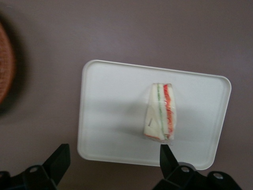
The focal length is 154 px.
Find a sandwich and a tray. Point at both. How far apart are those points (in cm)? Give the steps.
Sandwich: at (161, 117), depth: about 39.0 cm
Tray: at (110, 114), depth: about 40.2 cm
Gap across the image: about 13.0 cm
Depth gap = 40.2 - 39.0 = 1.2 cm
Distance = sqrt(gap across the image^2 + depth gap^2) = sqrt(13.0^2 + 1.2^2) = 13.1 cm
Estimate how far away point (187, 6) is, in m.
0.36
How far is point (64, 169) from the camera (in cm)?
13.7
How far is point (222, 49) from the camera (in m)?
0.38
